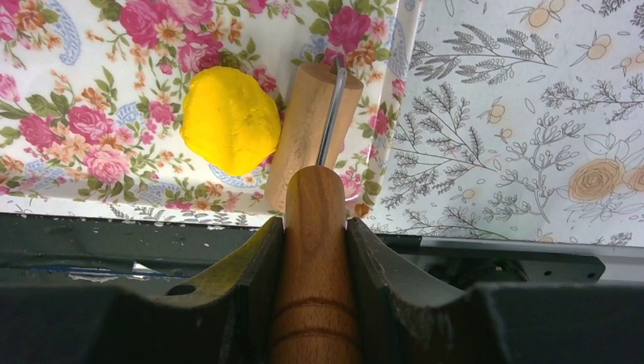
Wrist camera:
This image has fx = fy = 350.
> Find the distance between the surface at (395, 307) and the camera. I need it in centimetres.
Looking through the camera, the surface at (395, 307) is about 6.5 centimetres away.
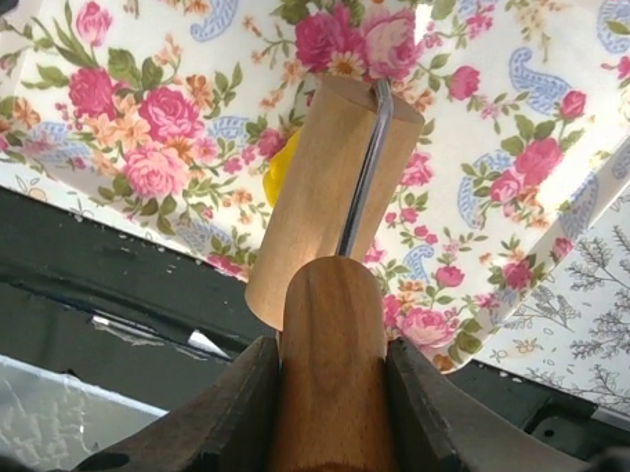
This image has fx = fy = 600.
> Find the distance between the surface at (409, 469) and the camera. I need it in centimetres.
Looking through the camera, the surface at (409, 469) is about 10.2 centimetres away.
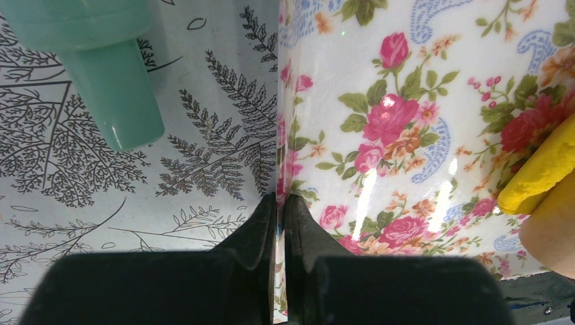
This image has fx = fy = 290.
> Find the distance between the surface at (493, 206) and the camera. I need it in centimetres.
Looking through the camera, the surface at (493, 206) is about 18.6 centimetres away.
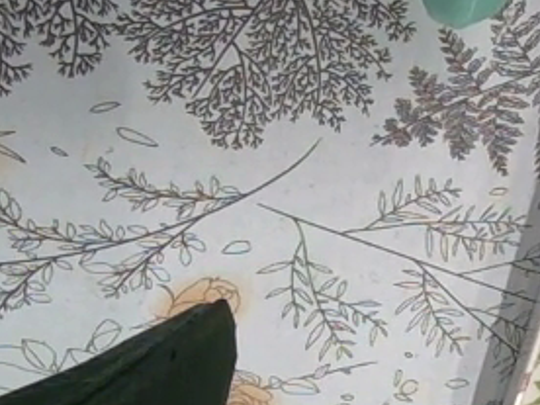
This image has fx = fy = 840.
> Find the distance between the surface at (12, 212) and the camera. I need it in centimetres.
Looking through the camera, the surface at (12, 212) is about 20.4 centimetres away.
